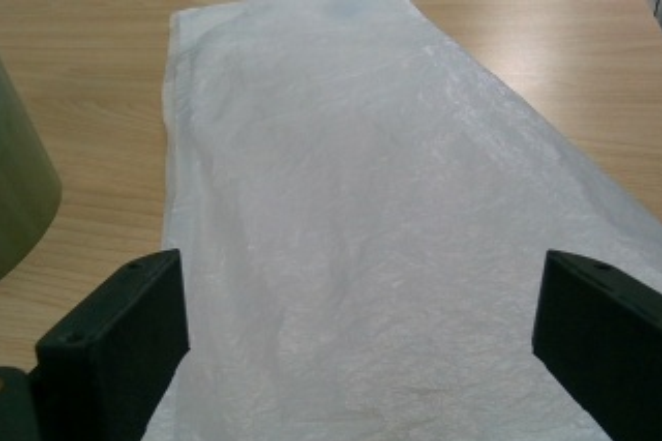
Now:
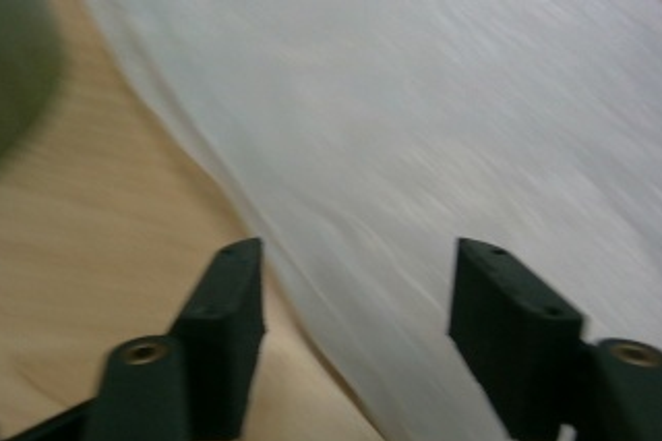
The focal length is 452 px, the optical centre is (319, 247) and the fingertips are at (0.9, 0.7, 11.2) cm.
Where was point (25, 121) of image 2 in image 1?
[22, 248]
